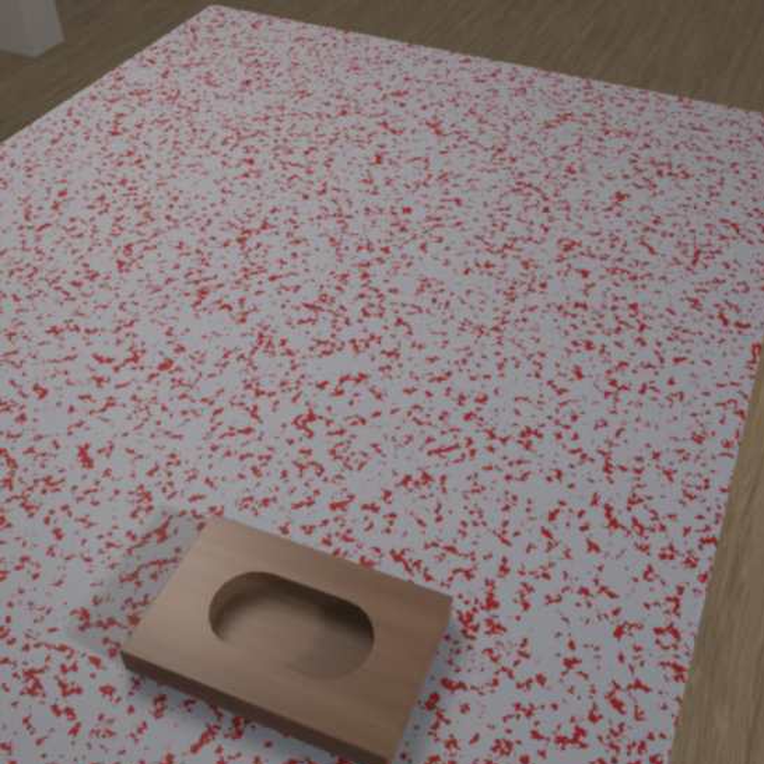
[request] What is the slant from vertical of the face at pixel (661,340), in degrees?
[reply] 90
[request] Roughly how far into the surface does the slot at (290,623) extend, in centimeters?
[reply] 1.3
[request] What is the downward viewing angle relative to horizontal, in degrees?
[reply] 44
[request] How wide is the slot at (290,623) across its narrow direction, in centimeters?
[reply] 3.7
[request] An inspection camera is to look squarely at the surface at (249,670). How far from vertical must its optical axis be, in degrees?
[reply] 0
